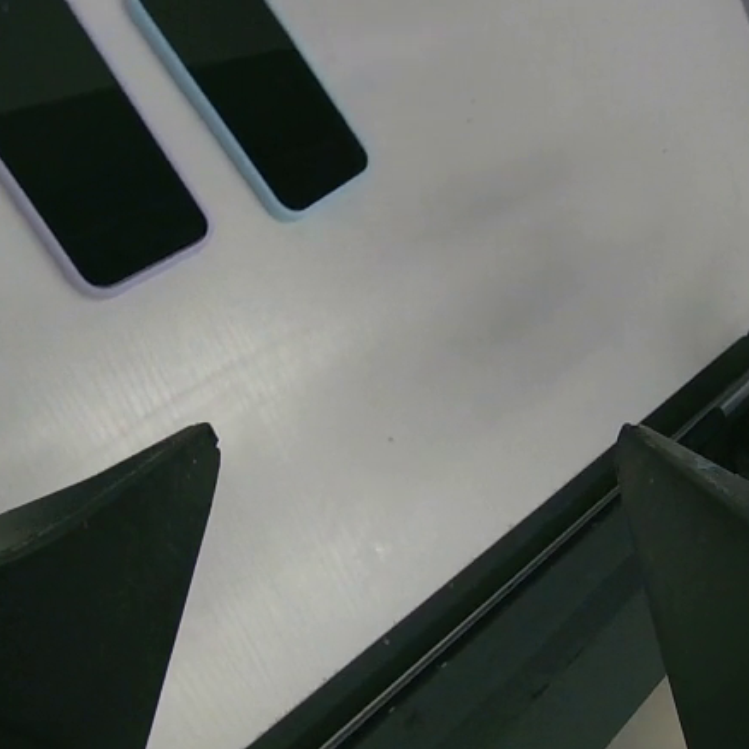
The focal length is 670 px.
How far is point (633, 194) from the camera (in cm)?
55.1
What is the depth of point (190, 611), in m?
0.33
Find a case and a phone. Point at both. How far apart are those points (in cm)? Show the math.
Case: pixel (250, 82), depth ≈ 37.7 cm
Phone: pixel (57, 134), depth ≈ 31.6 cm
Difference in the image plane ≈ 9.1 cm
Depth difference = 37.7 - 31.6 = 6.1 cm
Total distance = √(difference in the image plane² + depth difference²) = √(9.1² + 6.1²) = 11.0 cm
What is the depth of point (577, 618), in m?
0.45
